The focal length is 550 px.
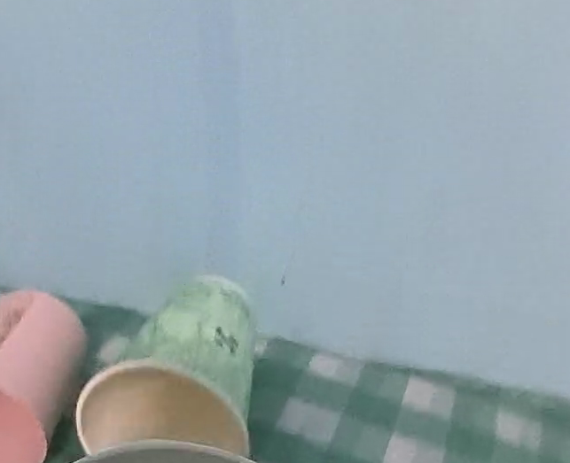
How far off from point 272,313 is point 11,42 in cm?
27.5

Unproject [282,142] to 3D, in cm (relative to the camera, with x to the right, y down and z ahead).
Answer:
(0.0, -5.6, 34.2)

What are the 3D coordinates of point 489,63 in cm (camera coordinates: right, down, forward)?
(12.1, -10.0, 29.2)

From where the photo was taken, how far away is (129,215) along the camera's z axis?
386 millimetres

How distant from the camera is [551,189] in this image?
0.311 meters

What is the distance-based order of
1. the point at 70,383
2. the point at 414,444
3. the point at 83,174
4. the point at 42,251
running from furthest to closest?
the point at 42,251
the point at 83,174
the point at 414,444
the point at 70,383

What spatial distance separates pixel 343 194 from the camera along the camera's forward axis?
0.346 meters

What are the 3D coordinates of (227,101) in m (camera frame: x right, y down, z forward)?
(-0.033, -0.082, 0.337)

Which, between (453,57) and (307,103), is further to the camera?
(307,103)

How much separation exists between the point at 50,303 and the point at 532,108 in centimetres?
30.9

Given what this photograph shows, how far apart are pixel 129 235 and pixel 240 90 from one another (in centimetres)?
14.0

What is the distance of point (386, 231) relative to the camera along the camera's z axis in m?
0.350

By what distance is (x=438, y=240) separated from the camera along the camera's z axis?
0.343 m

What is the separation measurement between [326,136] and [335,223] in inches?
2.24

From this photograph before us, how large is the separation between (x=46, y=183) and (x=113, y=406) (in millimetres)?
207

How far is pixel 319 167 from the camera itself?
0.343 metres

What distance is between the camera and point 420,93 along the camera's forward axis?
0.309 m

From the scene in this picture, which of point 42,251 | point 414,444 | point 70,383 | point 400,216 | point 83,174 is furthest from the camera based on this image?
point 42,251

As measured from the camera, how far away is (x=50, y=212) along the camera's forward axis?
401 mm

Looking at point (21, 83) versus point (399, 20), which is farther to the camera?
point (21, 83)

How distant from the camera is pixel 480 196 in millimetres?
325

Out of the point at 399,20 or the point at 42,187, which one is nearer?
the point at 399,20

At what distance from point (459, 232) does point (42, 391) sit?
10.34 inches
